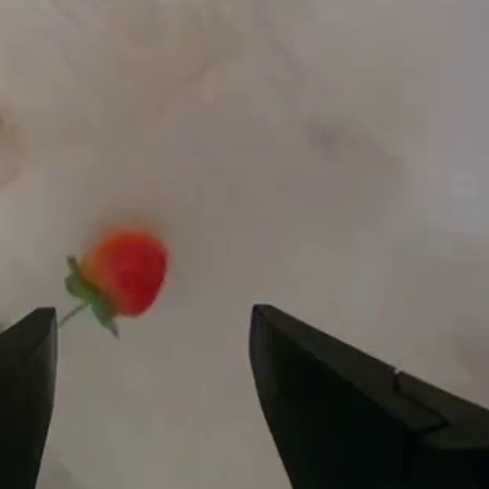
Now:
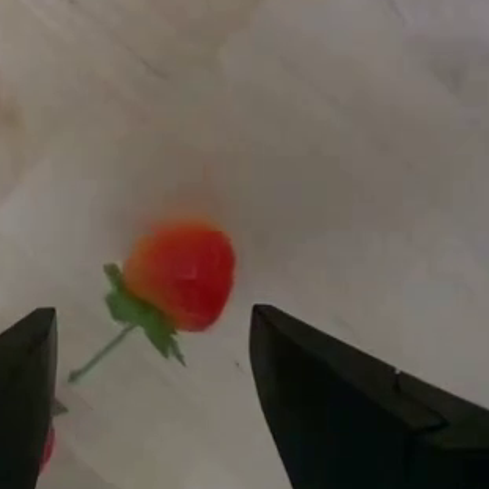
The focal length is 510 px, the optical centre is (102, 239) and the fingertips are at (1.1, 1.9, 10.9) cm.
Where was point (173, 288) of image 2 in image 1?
[119, 281]
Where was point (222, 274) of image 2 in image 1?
[157, 274]
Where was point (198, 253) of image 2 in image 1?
[140, 255]
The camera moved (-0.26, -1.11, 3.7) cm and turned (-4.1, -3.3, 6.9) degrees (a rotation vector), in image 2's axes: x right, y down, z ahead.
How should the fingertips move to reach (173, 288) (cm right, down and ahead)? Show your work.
Match in image 1: (119, 281)
Lens distortion: small
Corrected for the turn = (119, 281) rotated by (4.1, 3.3, -6.9) degrees = (151, 240)
Shift in y = 240 - 288 = -48 px
Pixels from centre = 240 - 239 = 1 px
Depth = (focal length * move down - pixels from centre * move ahead) / shift = (510 * (-1.11) - 1 * 3.7) / (-48) = (-566.1 - 3.7) / (-48) = -569.8 / (-48) = 11.9 cm
Right of the camera = (x - centre x) * depth / focal length = (173 - 102) * 11.9 / 510 = 1.7 cm
Down from the camera = (y - centre y) * depth / focal length = (288 - 239) * 11.9 / 510 = 1.1 cm
From the fingertips = (right, down, depth) - fingertips = (1.7, 1.1, 11.9) - (1.1, 1.9, 10.9) = (0.6, -0.8, 1.0) cm
Between the fingers? maybe
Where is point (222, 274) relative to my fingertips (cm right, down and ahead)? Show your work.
Match in image 1: (157, 274)
Lens distortion: small
Corrected for the turn = (157, 274) rotated by (4.1, 3.3, -6.9) degrees = (188, 229)
Shift in y = 229 - 274 = -45 px
Pixels from centre = 229 - 239 = -10 px
Depth = (focal length * move down - pixels from centre * move ahead) / shift = (510 * (-1.11) - (-10) * 3.7) / (-45) = (-566.1 - (-37)) / (-45) = -529.1 / (-45) = 11.8 cm
Right of the camera = (x - centre x) * depth / focal length = (222 - 102) * 11.8 / 510 = 2.8 cm
Down from the camera = (y - centre y) * depth / focal length = (274 - 239) * 11.8 / 510 = 0.8 cm
From the fingertips = (right, down, depth) - fingertips = (2.8, 0.8, 11.8) - (1.1, 1.9, 10.9) = (1.7, -1.1, 0.9) cm
Between the fingers? maybe
